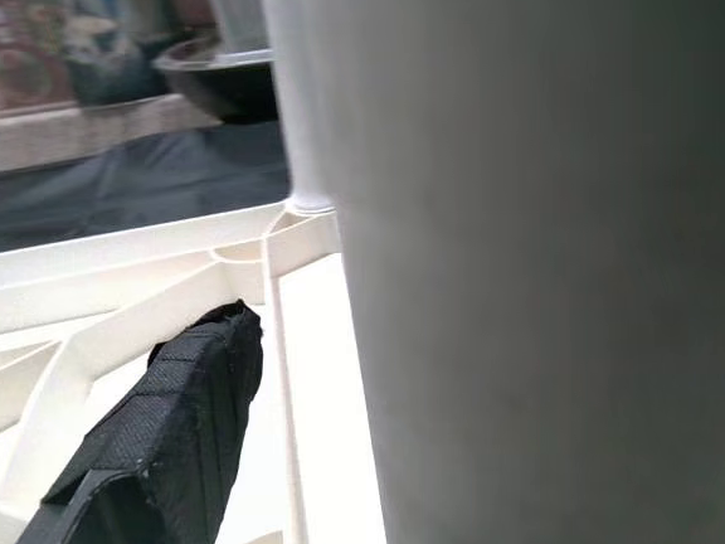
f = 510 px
distance from camera to the spot at 150,372 in m? Return JSON.
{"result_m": 0.078}
Find the distance between the spot at 175,408 and the camera. (in m) Return JSON.
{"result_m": 0.067}
Range to the spot at 129,477 in m? Return JSON.
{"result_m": 0.059}
what depth is the spot at 210,496 at
(in m) Return JSON.
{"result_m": 0.074}
how far away is the spot at 175,408 from the spot at 150,372
(in m) Return JSON.
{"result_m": 0.014}
Say how far the spot at 129,477 is from the spot at 184,433. (in m) Return JSON.
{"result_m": 0.009}
